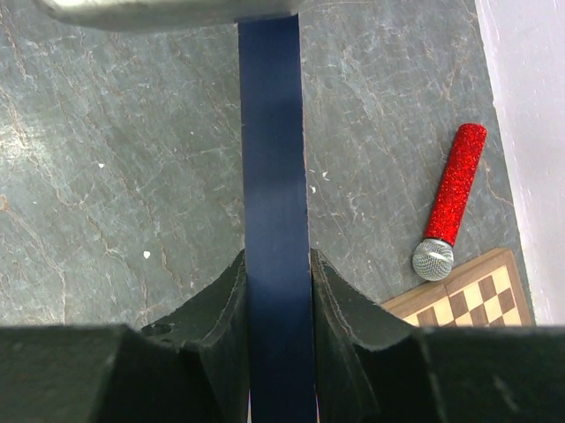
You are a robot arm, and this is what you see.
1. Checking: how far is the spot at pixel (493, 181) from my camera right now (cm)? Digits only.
58.4
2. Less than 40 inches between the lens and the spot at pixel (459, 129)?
Yep
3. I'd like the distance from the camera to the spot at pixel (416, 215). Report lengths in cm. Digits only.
52.0
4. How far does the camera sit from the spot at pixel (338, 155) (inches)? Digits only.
18.9
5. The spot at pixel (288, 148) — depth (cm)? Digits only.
10.7
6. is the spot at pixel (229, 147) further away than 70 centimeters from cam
Nope
